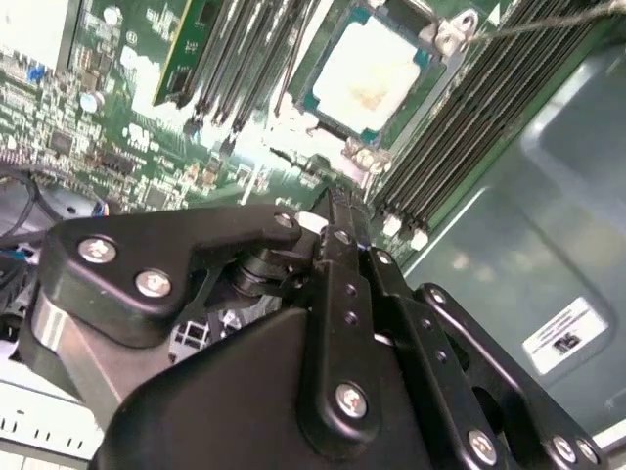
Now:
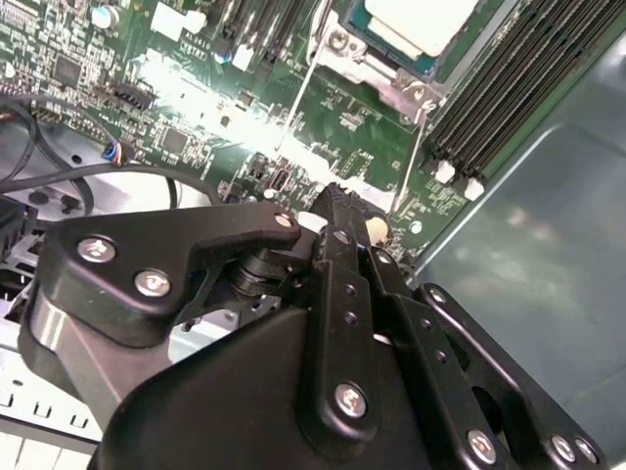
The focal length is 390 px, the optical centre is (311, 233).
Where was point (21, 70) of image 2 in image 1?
[21, 141]
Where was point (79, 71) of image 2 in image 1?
[71, 142]
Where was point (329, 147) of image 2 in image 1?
[291, 201]
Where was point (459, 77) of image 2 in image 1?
[402, 145]
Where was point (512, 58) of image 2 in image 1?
[447, 128]
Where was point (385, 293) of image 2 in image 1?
on the gripper
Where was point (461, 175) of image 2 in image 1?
[407, 228]
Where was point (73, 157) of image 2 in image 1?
[68, 208]
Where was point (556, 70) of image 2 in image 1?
[486, 138]
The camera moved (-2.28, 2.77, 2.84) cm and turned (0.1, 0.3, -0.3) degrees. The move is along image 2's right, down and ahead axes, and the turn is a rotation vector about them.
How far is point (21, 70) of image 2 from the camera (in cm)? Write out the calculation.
Match in image 1: (21, 141)
Lens distortion: small
Corrected for the turn = (21, 141) rotated by (-0.1, -0.3, 0.3) degrees = (18, 140)
Disparity in y = 140 − 70 = 70 px
Pixels from centre = 140 − 233 = -93 px
Depth = (focal length × move down − pixels from centre × move ahead) ÷ disparity = (390 × 2.77 − (-93) × 2.84) ÷ 70 = (1080.3 − (-264.12)) ÷ 70 = 1344.42 ÷ 70 = 19.2 cm
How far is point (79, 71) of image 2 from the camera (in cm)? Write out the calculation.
Match in image 1: (71, 142)
Lens distortion: small
Corrected for the turn = (71, 142) rotated by (-0.1, -0.3, 0.3) degrees = (69, 141)
Disparity in y = 141 − 71 = 70 px
Pixels from centre = 141 − 233 = -92 px
Depth = (focal length × move down − pixels from centre × move ahead) ÷ disparity = (390 × 2.77 − (-92) × 2.84) ÷ 70 = (1080.3 − (-261.28)) ÷ 70 = 1341.58 ÷ 70 = 19.2 cm
